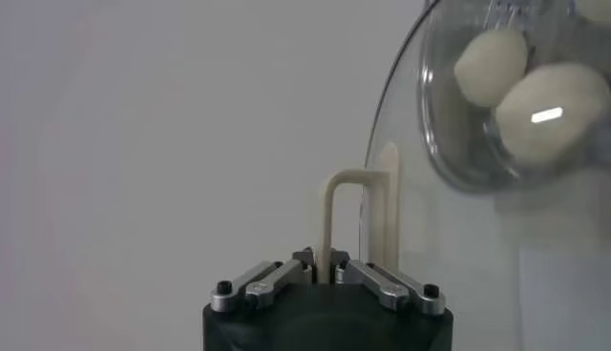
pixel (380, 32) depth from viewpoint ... 0.500 metres
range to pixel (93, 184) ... 0.484 metres
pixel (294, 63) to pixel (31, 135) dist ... 0.427 metres
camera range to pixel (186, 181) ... 0.490 metres
